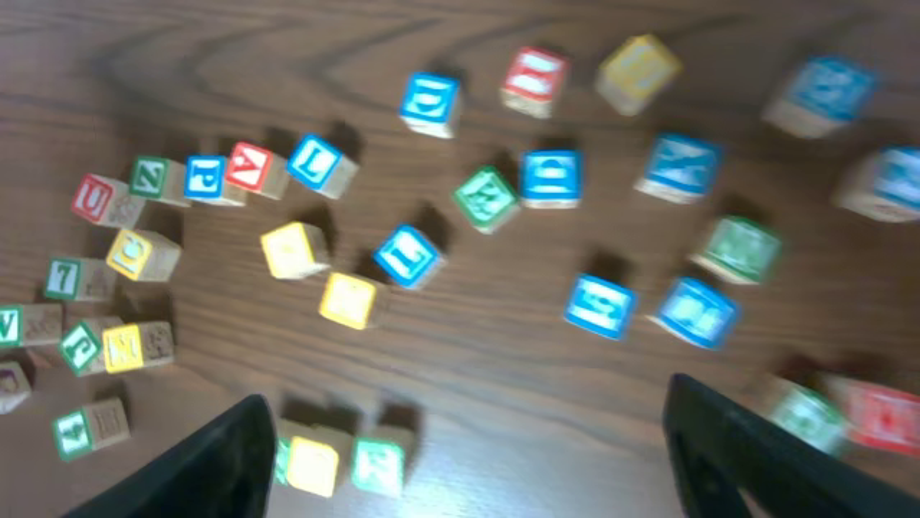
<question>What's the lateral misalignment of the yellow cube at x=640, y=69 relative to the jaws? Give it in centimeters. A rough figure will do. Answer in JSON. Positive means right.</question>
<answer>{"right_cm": 11}</answer>
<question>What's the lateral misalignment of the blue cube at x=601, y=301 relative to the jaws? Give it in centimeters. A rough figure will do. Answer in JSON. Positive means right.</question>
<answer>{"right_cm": 8}</answer>
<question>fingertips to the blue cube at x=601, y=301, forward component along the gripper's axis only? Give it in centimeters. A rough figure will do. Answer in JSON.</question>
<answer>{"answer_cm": 17}</answer>
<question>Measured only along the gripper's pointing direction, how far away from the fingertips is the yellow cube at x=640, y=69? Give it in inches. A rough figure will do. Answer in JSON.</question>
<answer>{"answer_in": 9}</answer>
